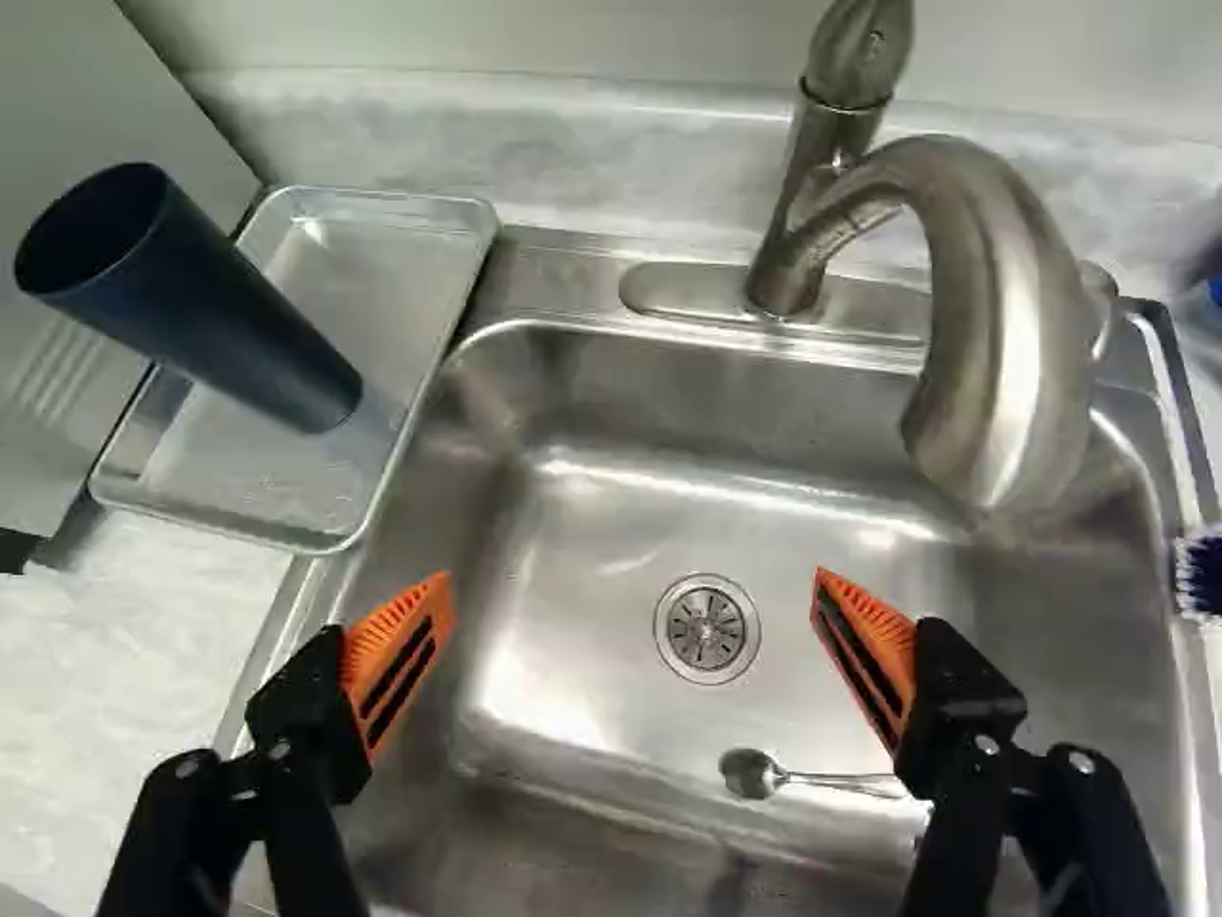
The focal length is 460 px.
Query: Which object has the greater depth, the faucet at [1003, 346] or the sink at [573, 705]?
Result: sink
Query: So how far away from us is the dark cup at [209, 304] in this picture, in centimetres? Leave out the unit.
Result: 24.2
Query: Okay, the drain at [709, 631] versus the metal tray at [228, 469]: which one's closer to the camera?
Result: metal tray
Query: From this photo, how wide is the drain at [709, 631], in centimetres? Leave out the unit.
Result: 11.4
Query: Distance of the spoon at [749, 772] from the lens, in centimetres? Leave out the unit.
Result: 44.3
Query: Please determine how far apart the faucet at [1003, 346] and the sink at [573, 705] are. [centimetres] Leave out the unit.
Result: 47.2
